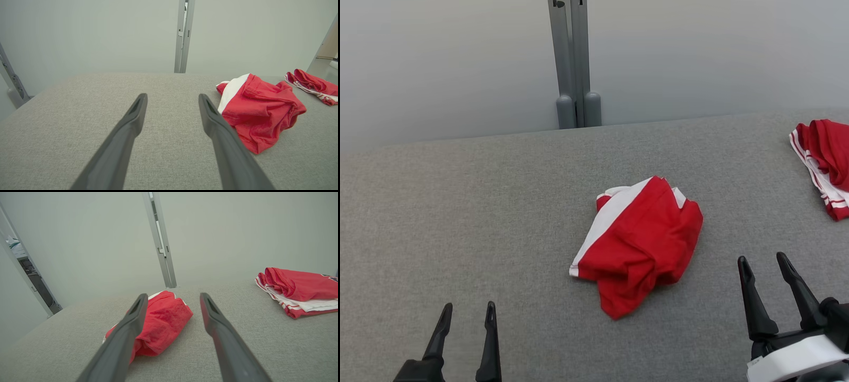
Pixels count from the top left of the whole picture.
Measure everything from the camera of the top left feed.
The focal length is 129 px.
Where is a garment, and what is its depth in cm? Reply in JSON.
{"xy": [260, 110], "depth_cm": 22.3}
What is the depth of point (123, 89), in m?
0.376
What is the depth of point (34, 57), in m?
0.724
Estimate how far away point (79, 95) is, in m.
0.343
